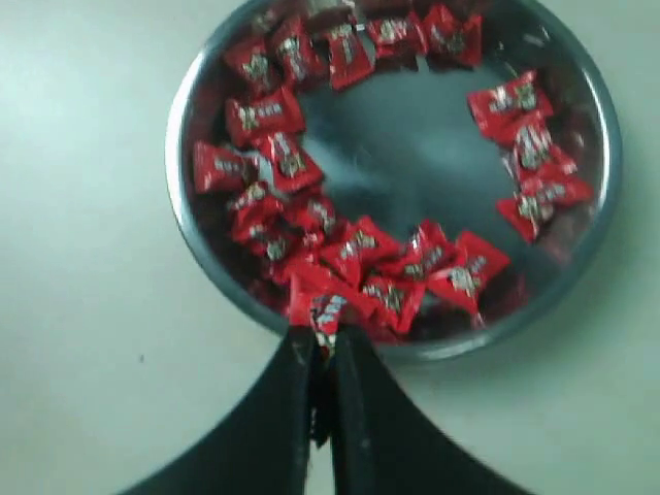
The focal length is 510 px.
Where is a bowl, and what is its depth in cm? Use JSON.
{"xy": [397, 144], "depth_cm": 29.9}
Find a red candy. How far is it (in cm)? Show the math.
Location: (275, 112)
Endpoints: (227, 124), (299, 106)
Size in pixels = √((299 - 227)² + (124 - 106)²) = 74 px
Real size ≈ 4.3 cm
Distance = focal length · real size / size in pixels = 510 · 4.3 / 74 = 29.6 cm
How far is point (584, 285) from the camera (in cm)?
27.7
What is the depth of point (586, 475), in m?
0.257
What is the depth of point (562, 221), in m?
0.270
